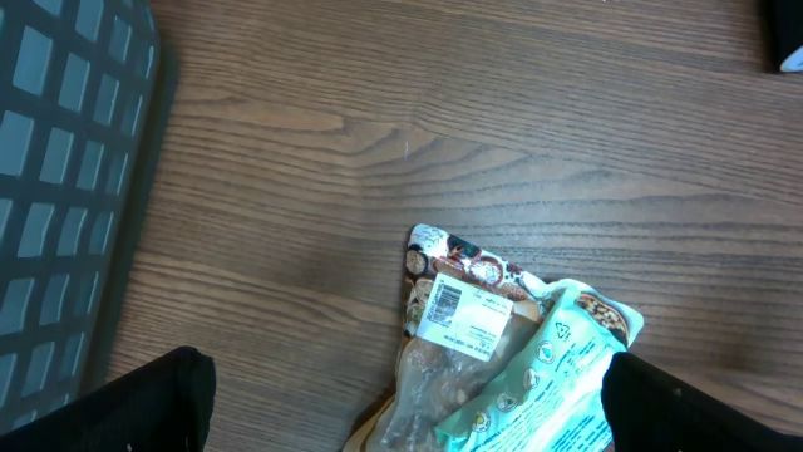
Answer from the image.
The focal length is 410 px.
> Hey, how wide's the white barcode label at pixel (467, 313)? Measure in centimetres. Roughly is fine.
Maybe 5 cm.
